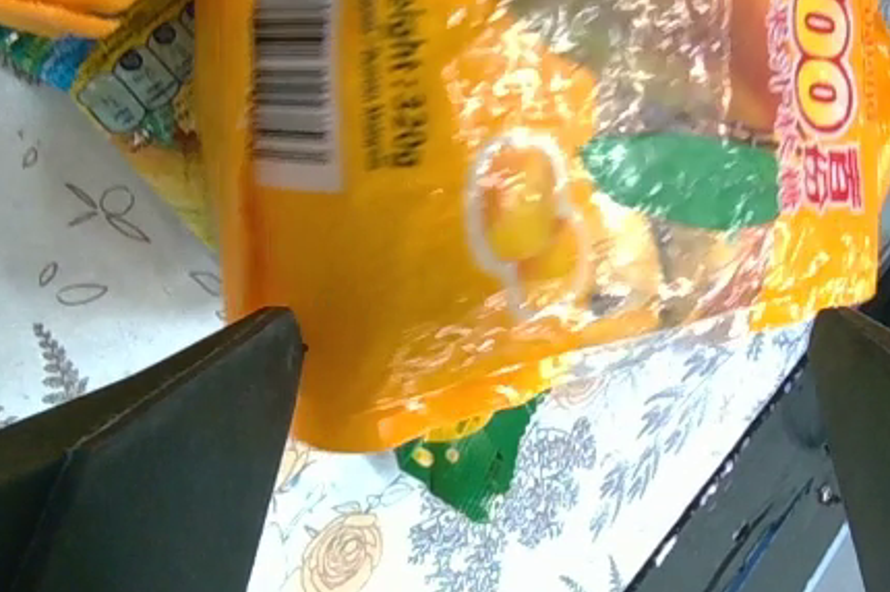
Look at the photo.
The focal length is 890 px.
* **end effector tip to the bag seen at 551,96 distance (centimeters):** 3.7
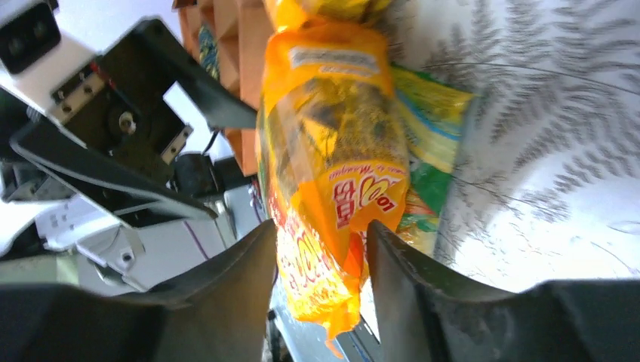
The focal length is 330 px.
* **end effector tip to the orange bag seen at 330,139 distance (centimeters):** 4.0
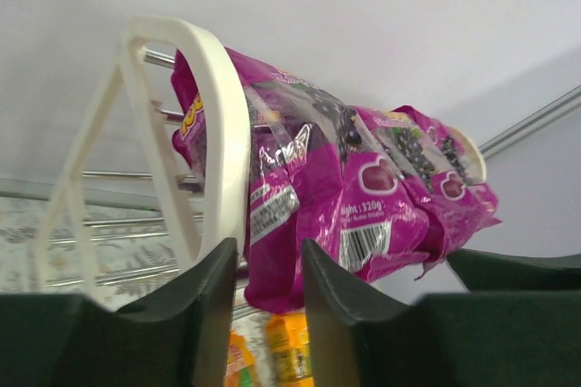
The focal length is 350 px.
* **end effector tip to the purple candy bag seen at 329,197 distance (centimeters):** 3.9
